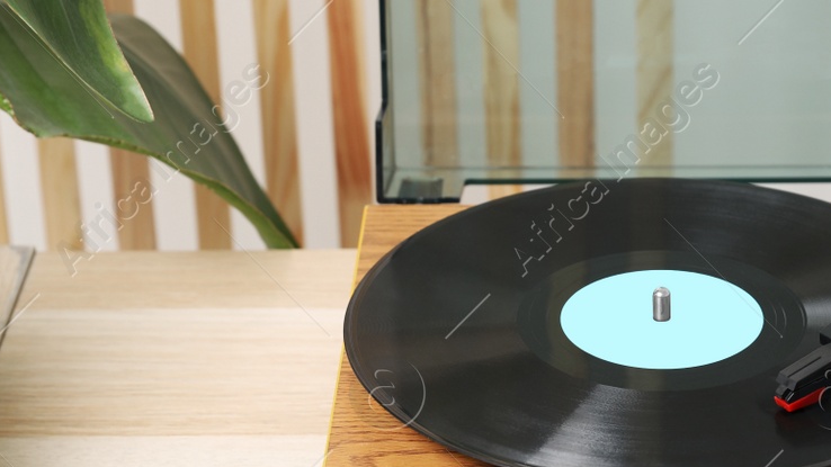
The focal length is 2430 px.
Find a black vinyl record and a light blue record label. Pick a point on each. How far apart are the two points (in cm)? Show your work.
Black vinyl record: pixel (626, 416), depth ≈ 107.7 cm
Light blue record label: pixel (653, 341), depth ≈ 114.4 cm
Offset across the image ≈ 3.2 cm
Depth offset = 114.4 − 107.7 = 6.7 cm
Distance = √(offset across the image² + depth offset²) = √(3.2² + 6.7²) = 7.4 cm
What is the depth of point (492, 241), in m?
1.230
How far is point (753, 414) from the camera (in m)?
1.079
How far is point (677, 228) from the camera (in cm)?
124.2
